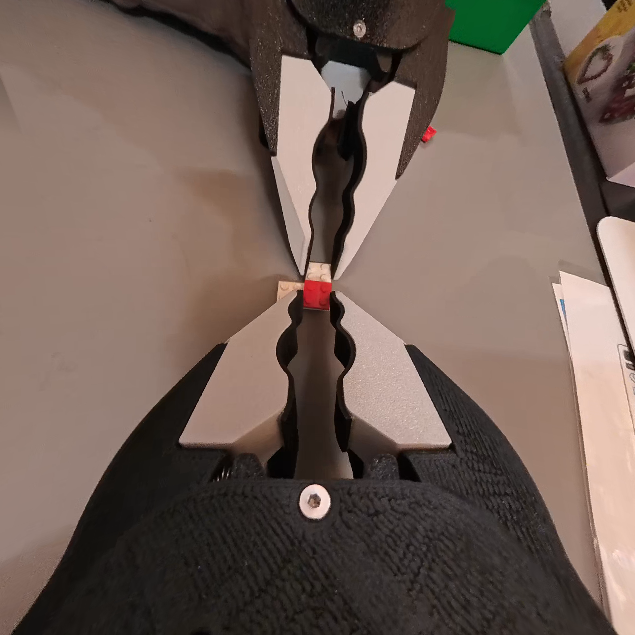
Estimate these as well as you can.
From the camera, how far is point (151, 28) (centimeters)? 21.1
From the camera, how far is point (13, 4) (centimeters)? 19.1
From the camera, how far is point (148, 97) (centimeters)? 19.0
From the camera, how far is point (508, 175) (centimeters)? 24.7
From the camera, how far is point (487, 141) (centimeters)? 25.6
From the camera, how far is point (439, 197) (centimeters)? 21.8
